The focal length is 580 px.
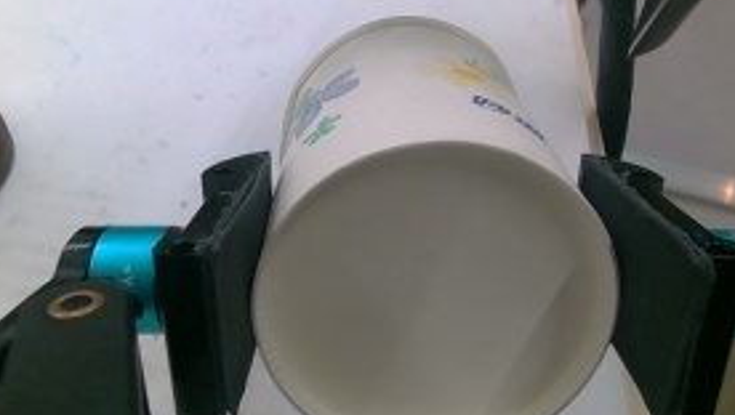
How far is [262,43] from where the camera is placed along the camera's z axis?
0.369 m

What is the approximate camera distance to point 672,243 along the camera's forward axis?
2.72 inches

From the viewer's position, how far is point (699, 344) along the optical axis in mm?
67

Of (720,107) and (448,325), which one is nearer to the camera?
(448,325)

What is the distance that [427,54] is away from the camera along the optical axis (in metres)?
0.107

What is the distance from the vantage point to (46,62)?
33.5cm

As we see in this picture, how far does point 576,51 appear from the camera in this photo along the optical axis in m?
0.400

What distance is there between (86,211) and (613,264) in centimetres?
24.6

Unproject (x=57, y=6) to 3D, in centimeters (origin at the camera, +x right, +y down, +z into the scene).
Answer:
(-20.5, -13.3, 37.8)

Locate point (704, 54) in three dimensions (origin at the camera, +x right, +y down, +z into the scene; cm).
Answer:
(91.1, -41.4, 153.3)

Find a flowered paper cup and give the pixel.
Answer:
[435, 243]

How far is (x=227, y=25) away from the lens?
0.380 meters

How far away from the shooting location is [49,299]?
0.223ft

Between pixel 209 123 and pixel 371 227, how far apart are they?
0.255 metres

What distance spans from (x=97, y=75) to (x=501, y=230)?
1.043ft

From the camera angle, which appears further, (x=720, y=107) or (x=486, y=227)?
(x=720, y=107)

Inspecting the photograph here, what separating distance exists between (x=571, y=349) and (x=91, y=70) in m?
0.331
